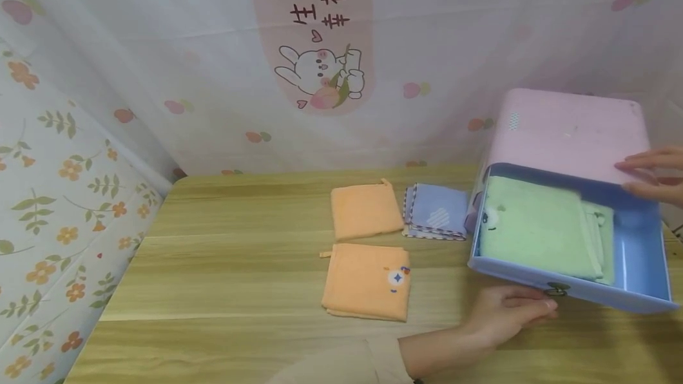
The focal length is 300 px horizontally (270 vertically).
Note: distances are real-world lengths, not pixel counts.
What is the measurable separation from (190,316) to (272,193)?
0.29 m

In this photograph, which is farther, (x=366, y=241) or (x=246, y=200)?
(x=246, y=200)

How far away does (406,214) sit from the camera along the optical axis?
587 mm

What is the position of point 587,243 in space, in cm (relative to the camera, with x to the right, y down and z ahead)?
(29.1, 6.7, 34.2)

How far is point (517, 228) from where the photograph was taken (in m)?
0.37

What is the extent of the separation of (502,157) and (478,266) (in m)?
0.17

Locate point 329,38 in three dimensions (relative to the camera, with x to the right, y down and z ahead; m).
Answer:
(-0.018, -0.261, 0.460)

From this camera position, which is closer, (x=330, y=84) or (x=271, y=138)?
(x=330, y=84)

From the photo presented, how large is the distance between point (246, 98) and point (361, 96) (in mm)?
206

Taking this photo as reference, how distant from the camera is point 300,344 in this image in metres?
0.46

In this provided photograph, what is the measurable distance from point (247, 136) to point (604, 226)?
0.61 m

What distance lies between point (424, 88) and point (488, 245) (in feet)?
1.06

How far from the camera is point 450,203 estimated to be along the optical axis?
58.5 centimetres

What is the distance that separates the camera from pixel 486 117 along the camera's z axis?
22.45 inches

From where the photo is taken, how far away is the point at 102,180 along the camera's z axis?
540 mm

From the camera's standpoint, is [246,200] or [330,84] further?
[246,200]

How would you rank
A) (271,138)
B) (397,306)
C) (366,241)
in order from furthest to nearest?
(271,138) → (366,241) → (397,306)

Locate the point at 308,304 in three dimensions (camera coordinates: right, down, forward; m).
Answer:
(-0.053, 0.204, 0.502)

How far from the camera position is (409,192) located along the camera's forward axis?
62.1 centimetres

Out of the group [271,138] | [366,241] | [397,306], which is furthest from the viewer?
[271,138]

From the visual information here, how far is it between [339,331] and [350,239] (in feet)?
0.56

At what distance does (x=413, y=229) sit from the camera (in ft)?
1.87

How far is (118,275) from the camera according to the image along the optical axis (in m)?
0.58
